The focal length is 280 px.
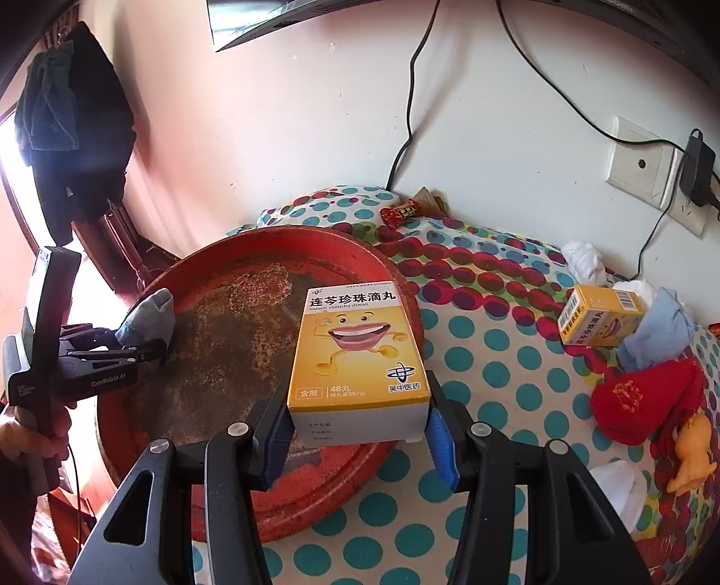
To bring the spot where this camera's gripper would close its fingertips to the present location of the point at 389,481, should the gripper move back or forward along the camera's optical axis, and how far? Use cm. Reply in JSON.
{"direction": "forward", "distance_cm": 2.5}

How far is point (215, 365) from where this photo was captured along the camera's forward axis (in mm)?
230

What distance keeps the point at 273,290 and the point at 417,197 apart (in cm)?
23.4

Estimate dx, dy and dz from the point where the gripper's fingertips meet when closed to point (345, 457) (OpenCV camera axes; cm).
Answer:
(-1.0, 6.6, 3.7)

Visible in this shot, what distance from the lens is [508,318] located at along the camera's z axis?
23.2cm

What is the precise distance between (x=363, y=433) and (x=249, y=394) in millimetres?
146

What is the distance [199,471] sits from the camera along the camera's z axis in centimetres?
6.1

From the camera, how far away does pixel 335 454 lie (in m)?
0.169

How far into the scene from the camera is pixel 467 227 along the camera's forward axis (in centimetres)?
33.7

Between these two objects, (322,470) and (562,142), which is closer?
(322,470)

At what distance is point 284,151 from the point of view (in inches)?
17.43

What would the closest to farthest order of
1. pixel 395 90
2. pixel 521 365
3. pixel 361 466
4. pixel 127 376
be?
pixel 361 466, pixel 127 376, pixel 521 365, pixel 395 90

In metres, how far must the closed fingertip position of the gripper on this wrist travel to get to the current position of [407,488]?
0.089

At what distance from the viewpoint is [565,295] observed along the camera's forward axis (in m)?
0.241

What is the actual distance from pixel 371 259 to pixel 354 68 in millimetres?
280

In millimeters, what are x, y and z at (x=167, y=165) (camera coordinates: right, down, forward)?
(-700, -512, 735)

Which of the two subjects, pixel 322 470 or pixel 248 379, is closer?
pixel 322 470

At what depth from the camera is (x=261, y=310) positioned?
0.274 m

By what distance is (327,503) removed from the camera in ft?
0.381

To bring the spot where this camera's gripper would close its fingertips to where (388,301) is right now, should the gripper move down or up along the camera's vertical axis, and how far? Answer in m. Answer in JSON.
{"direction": "up", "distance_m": 0.039}

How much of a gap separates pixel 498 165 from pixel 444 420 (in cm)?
31.8

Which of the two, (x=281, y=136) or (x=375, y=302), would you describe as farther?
(x=281, y=136)

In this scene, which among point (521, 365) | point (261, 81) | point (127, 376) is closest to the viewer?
point (127, 376)

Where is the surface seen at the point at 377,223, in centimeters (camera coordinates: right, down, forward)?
(2.3, -10.3, 33.3)

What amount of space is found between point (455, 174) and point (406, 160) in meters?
0.073

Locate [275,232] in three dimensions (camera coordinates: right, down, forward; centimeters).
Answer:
(-9.9, -8.8, 31.2)

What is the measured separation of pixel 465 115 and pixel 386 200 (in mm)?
162
